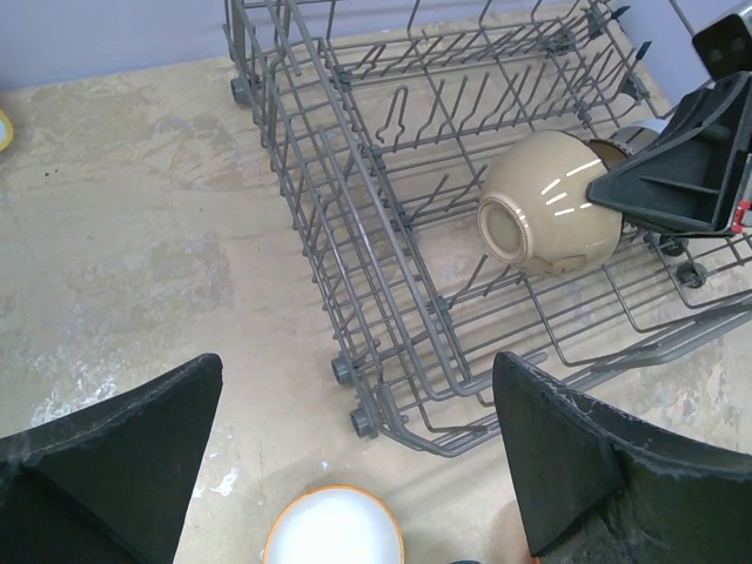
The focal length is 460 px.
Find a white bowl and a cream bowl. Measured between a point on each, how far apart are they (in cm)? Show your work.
White bowl: at (337, 523), depth ≈ 40.0 cm
Cream bowl: at (542, 228), depth ≈ 30.7 cm
Difference across the image ≈ 28.8 cm
Depth difference = 40.0 - 30.7 = 9.3 cm
Distance = √(difference across the image² + depth difference²) = √(28.8² + 9.3²) = 30.3 cm
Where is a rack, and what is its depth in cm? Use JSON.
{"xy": [384, 126], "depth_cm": 54.3}
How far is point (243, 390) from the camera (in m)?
0.43
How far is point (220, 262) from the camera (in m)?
0.46
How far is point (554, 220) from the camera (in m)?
0.30
